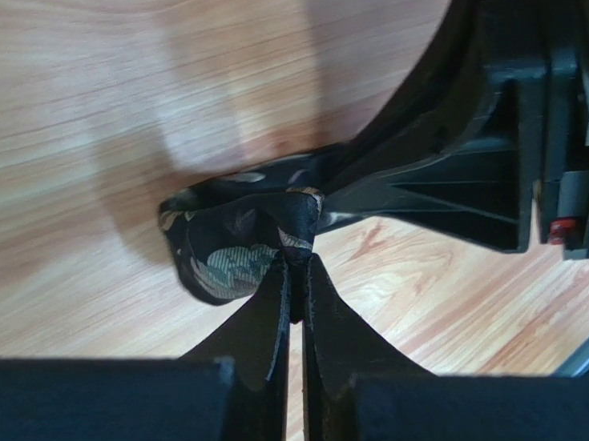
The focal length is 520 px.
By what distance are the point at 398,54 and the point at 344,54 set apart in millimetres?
33

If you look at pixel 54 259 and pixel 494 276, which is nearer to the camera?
pixel 54 259

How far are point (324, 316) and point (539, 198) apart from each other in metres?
0.096

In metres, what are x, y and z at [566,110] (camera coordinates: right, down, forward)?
(0.062, -0.025, 0.117)

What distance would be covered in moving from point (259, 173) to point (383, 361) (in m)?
0.131

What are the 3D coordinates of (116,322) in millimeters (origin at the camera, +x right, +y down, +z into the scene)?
(-64, 37, 189)

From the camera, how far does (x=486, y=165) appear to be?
0.167 meters

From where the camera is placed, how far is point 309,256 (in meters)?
0.139

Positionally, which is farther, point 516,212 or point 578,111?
point 516,212

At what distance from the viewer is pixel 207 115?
190 mm

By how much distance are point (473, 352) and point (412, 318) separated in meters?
0.077

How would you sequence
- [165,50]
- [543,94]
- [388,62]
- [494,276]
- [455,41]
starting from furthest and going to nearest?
[494,276] → [388,62] → [165,50] → [455,41] → [543,94]

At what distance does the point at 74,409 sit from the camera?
3.3cm

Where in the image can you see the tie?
(232, 255)

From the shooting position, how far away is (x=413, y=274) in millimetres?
285

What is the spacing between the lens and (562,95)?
0.113 m

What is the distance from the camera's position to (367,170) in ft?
0.606

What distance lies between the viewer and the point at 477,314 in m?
0.334
